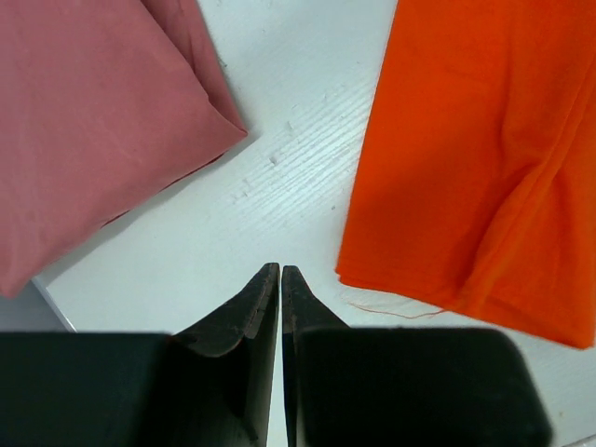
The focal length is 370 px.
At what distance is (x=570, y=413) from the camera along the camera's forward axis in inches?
11.29

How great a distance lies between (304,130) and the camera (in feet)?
0.949

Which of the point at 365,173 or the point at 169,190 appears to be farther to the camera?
the point at 169,190

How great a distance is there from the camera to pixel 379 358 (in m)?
0.033

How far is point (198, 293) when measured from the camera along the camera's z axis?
0.338 meters

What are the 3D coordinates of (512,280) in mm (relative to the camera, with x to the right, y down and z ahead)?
(161, 38, 267)

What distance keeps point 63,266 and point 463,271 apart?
373mm

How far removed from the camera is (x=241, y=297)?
10.4 cm

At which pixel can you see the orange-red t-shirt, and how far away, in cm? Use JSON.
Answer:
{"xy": [475, 158], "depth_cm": 26.2}

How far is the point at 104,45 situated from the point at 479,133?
270 millimetres

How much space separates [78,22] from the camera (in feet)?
0.815

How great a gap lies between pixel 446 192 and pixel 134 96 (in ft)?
0.769

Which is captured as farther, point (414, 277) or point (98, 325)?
point (98, 325)

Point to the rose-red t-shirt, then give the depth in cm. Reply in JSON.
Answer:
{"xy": [85, 130], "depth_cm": 26.3}

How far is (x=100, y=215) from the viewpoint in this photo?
0.279 meters

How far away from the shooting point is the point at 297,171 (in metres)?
0.297

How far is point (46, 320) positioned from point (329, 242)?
342 millimetres

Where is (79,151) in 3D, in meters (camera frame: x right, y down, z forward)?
(-0.159, -0.058, 0.267)
